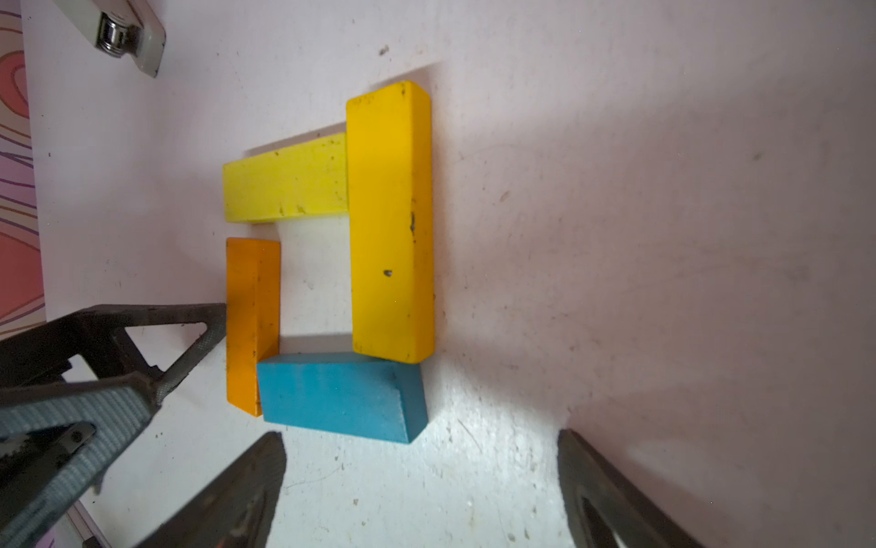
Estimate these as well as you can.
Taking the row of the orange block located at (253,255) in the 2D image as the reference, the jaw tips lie below it.
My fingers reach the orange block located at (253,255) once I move 8.9 cm left, 2.6 cm up and 7.9 cm forward.
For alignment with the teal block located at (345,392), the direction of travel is left.
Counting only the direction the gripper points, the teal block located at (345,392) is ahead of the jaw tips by 3.3 cm.
